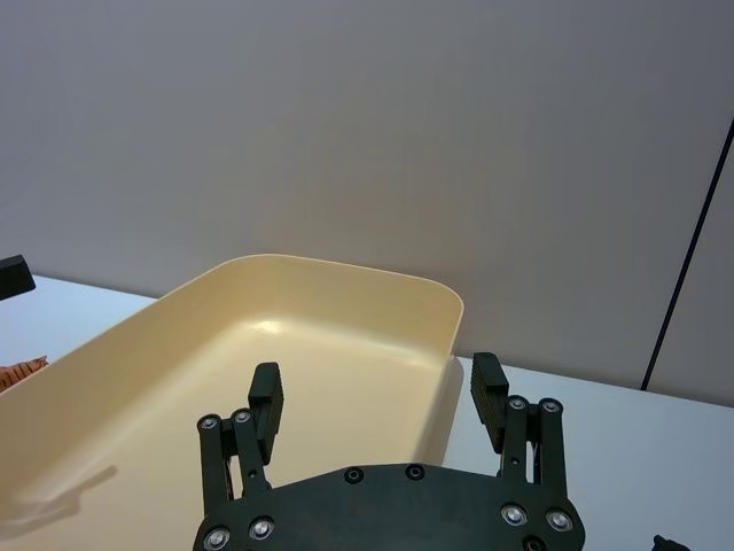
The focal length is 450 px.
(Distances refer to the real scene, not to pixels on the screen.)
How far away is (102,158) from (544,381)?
51.0 centimetres

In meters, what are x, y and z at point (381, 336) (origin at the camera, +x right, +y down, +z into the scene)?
(0.015, 0.061, 0.454)

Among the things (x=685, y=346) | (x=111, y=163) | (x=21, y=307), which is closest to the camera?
(x=685, y=346)

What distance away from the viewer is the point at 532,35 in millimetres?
313

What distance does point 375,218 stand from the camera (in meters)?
0.416

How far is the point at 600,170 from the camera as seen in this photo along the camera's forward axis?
1.105 ft

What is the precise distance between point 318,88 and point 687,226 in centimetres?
30.8

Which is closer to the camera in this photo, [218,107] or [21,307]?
[218,107]

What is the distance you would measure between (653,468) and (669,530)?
0.049 metres

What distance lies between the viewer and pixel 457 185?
1.239ft

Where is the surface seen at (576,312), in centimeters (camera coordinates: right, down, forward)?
(18.4, 3.2, 39.3)

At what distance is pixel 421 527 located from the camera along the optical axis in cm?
10.2

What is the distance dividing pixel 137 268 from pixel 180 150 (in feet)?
0.584

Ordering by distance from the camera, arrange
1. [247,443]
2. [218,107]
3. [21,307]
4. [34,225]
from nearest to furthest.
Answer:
1. [247,443]
2. [218,107]
3. [21,307]
4. [34,225]

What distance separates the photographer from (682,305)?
1.181 feet

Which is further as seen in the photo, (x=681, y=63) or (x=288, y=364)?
(x=288, y=364)

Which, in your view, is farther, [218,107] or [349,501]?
[218,107]

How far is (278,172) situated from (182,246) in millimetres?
162

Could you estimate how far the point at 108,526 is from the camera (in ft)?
0.955

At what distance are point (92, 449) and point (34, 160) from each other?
1.220 ft

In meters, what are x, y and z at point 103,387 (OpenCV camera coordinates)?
(-0.199, 0.084, 0.339)

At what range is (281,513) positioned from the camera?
0.350 ft

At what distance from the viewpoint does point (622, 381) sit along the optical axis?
407mm
